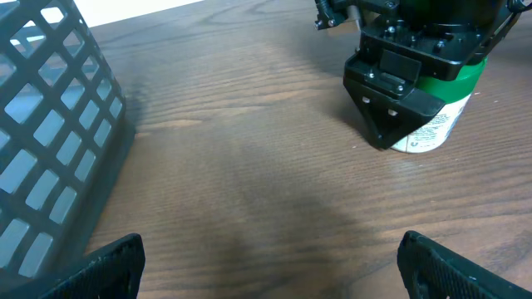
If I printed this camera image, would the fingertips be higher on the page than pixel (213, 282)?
Yes.
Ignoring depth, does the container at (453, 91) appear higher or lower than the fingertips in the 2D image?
In the 2D image, the container at (453, 91) appears higher than the fingertips.
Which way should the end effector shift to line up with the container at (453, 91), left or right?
Right!
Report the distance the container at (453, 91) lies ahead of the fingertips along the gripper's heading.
114 mm or so.
